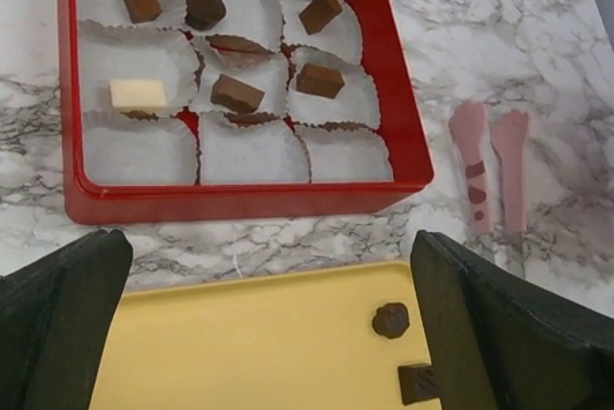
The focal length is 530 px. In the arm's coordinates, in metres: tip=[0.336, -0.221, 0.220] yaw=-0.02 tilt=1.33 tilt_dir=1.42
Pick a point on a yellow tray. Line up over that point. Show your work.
Yellow tray: pixel (257, 386)
Where the gripper would land: (124, 334)
Error right in the picture ≈ 0.088 m
Error up in the picture ≈ -0.027 m
Picture right, in the arm's axes = (cos(yaw), sin(yaw)) = (cos(-0.02), sin(-0.02)) = (1.000, -0.020)
Picture up, in the arm's axes = (-sin(yaw), cos(yaw)) = (0.020, 1.000)
Move = error right × picture right + error up × picture up = 0.088 × (1.000, -0.020) + (-0.027) × (0.020, 1.000) = (0.087, -0.029) m
Target = tip + move = (0.336, -0.221) + (0.087, -0.029) = (0.423, -0.250) m
Length of the move = √(0.087² + (-0.029)²) = 0.092 m
Already lined up (within 0.02 m)? 0.092 ≥ 0.02, so no
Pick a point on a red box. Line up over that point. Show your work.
Red box: pixel (245, 201)
Where the gripper would land: (124, 334)
Error right in the picture ≈ 0.057 m
Error up in the picture ≈ 0.079 m
Picture right, in the arm's axes = (cos(yaw), sin(yaw)) = (cos(-0.02), sin(-0.02)) = (1.000, -0.020)
Picture up, in the arm's axes = (-sin(yaw), cos(yaw)) = (0.020, 1.000)
Move = error right × picture right + error up × picture up = 0.057 × (1.000, -0.020) + 0.079 × (0.020, 1.000) = (0.059, 0.078) m
Target = tip + move = (0.336, -0.221) + (0.059, 0.078) = (0.395, -0.143) m
Length of the move = √(0.059² + 0.078²) = 0.098 m
Already lined up (within 0.02 m)? 0.098 ≥ 0.02, so no
